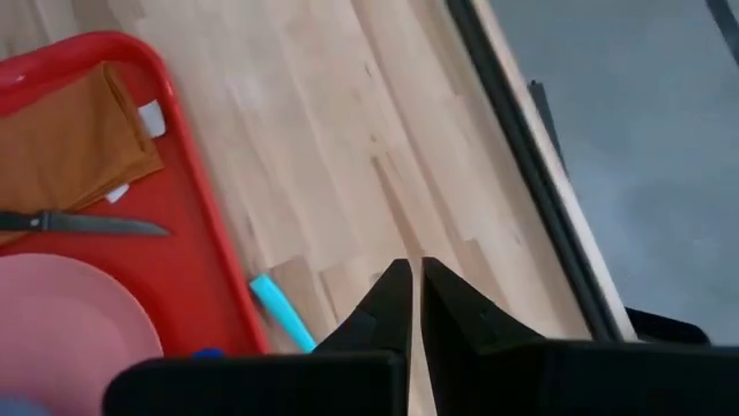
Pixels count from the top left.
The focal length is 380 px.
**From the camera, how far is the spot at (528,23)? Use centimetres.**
Around 133.1 centimetres.

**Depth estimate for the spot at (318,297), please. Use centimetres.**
Around 37.0 centimetres.

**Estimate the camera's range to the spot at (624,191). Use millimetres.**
Around 1274 millimetres.

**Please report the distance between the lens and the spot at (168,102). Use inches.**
Around 14.4 inches.

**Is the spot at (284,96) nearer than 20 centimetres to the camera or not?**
No.

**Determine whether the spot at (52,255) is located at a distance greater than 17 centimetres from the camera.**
Yes.

